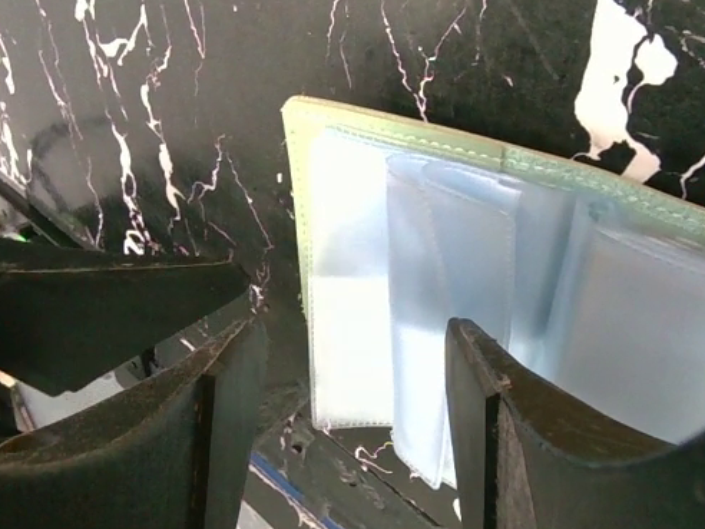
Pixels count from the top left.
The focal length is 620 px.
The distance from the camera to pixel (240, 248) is 243 millimetres.
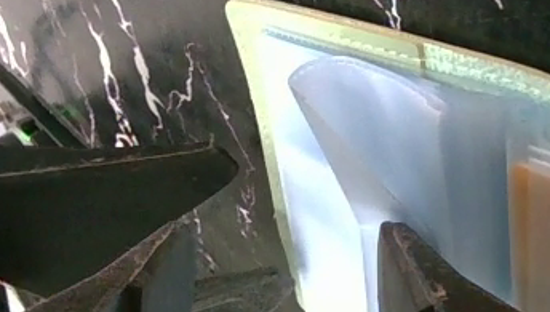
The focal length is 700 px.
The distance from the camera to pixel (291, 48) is 154 millimetres.
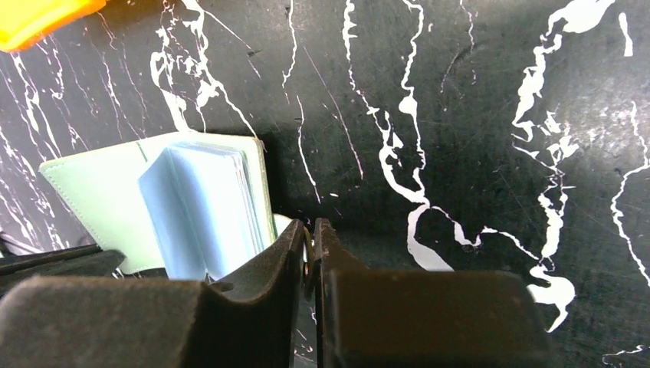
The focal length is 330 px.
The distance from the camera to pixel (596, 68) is 95 millimetres.
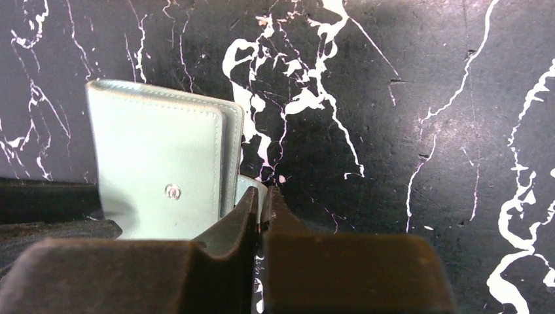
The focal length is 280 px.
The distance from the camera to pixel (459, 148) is 124 millimetres.
